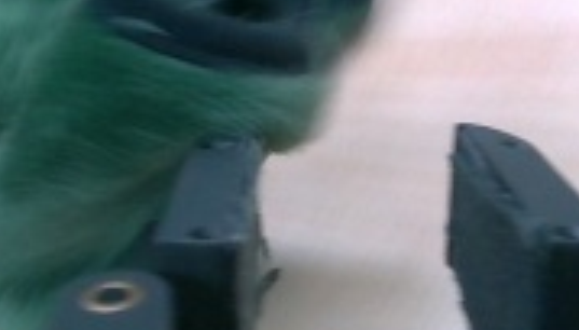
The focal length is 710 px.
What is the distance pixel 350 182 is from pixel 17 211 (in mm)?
80

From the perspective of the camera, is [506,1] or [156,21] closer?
[156,21]

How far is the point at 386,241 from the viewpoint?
159 mm

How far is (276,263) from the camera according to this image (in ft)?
0.543

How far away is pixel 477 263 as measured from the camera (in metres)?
0.089

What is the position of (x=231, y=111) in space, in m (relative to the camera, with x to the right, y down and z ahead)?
(-0.009, -0.008, 0.105)

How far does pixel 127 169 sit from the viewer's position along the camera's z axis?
0.363ft

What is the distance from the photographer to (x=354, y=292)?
6.06 inches

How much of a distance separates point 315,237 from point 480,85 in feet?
0.187

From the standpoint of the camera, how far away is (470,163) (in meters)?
0.092

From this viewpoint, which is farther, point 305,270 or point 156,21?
point 305,270

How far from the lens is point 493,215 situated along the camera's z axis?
0.270 feet

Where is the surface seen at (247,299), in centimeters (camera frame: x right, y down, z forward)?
(-0.5, 1.4, 7.7)

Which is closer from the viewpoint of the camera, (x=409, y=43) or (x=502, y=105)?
(x=502, y=105)

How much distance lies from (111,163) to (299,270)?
6.6 cm

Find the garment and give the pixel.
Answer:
(101, 66)

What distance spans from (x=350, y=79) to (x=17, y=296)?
0.335ft

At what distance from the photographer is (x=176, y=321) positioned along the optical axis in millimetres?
72
